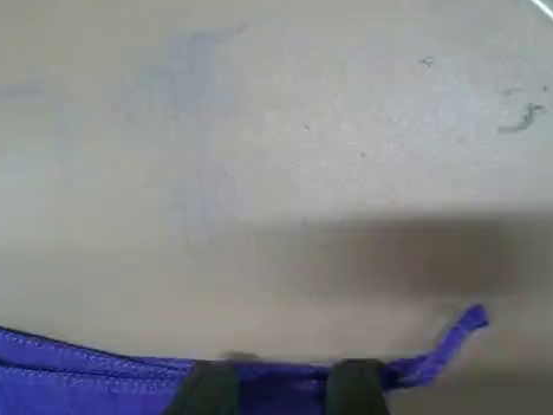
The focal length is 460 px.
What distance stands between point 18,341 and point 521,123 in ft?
0.740

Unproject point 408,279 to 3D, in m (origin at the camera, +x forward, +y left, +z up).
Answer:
(0.158, -0.047, -0.026)

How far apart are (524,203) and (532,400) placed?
68 mm

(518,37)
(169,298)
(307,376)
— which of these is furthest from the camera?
(169,298)

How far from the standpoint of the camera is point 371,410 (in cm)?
10.8

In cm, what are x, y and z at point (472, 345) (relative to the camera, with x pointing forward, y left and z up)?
(15.2, -6.8, -4.8)

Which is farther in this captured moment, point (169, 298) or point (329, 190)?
point (169, 298)

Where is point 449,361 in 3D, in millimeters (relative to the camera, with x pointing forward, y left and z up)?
(154, -61, -54)

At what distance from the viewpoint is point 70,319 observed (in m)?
0.205

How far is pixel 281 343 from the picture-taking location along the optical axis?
0.174 m

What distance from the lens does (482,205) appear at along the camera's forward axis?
150mm

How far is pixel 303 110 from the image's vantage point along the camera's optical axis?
17.0cm

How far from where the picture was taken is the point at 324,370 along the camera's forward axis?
167 mm

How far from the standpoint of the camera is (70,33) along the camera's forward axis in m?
0.201

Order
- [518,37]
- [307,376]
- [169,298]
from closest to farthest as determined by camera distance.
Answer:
[518,37]
[307,376]
[169,298]

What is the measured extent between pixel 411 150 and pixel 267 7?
7.5cm

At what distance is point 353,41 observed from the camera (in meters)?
0.163

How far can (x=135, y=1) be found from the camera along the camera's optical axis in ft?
0.626

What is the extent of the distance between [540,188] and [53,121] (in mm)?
194

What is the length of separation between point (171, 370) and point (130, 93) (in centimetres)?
11.4

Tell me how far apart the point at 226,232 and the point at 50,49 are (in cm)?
11.0

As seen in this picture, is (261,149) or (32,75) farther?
(32,75)
